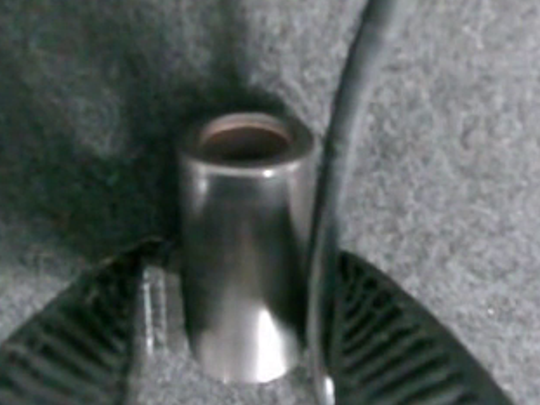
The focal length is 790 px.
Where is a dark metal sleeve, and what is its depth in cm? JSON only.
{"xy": [245, 235], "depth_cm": 11.5}
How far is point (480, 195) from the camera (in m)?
0.168
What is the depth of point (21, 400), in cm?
9.0
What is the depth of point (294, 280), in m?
0.123
